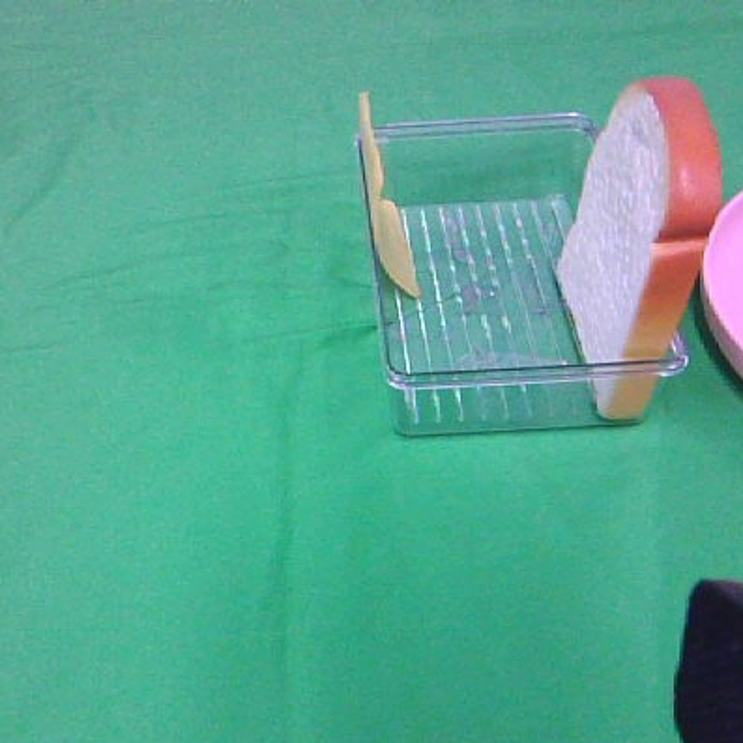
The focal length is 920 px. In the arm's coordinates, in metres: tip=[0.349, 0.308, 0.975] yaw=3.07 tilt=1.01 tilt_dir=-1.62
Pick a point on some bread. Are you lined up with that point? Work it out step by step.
Bread: pixel (627, 266)
Spot straight below the gripper: below the picture
Offset right in the picture ≈ 0.134 m
Offset up in the picture ≈ 0.240 m
Picture right, in the arm's axes = (cos(yaw), sin(yaw)) = (cos(3.07), sin(3.07)) = (-0.997, 0.072)
Picture up, in the arm's axes = (-sin(yaw), cos(yaw)) = (-0.072, -0.997)
Move = offset right × picture right + offset up × picture up = 0.134 × (-0.997, 0.072) + 0.240 × (-0.072, -0.997) = (-0.151, -0.230) m
New position = tip + move = (0.349, 0.308) + (-0.151, -0.230) = (0.198, 0.078) m
Distance to move = √((-0.151)² + (-0.230)²) = 0.275 m
Lined up (within 0.02 m)? 0.275 ≥ 0.02, so no
